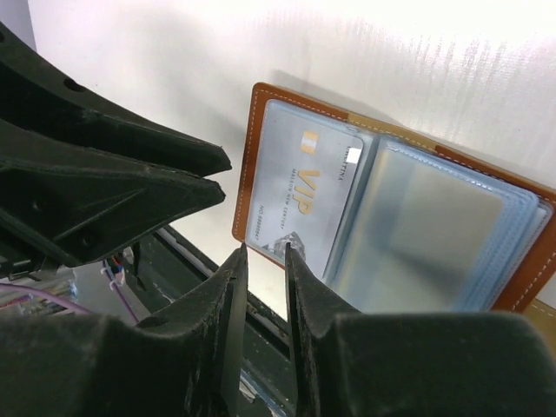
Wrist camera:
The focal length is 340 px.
i need the depth for the surface at (77, 190)
Roughly is fine.
Looks like 15 centimetres.
what depth is the surface at (203, 267) at
Roughly is fine.
About 33 centimetres from the camera.
Looking at this photo, what's the depth of the surface at (231, 13)? Roughly is fine.
I'd say 21 centimetres.
How far is it from the surface at (415, 93) over to the surface at (123, 317)? Roughly is fine.
Best guess: 56 centimetres.
Which is nearer in depth, the surface at (123, 317) or the surface at (205, 25)?
It looks like the surface at (205, 25) is nearer.
